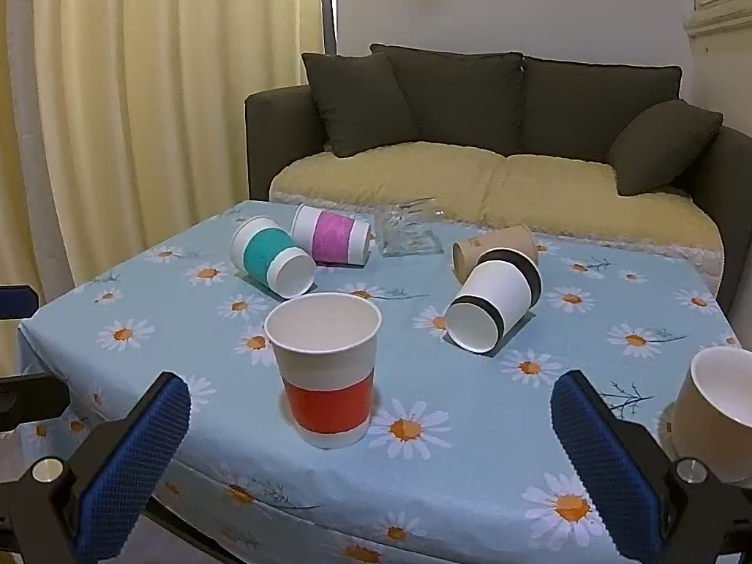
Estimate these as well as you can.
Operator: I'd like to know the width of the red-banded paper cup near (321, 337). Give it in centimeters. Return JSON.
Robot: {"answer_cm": 5.9}
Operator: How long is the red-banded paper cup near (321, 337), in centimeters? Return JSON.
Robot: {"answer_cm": 10.6}
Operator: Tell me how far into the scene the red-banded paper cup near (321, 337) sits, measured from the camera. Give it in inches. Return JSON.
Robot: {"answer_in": 11.2}
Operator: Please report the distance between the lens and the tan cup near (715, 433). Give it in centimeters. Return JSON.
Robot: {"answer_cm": 20.5}
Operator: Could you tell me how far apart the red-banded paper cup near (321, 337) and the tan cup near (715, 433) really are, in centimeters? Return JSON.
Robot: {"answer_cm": 27.2}
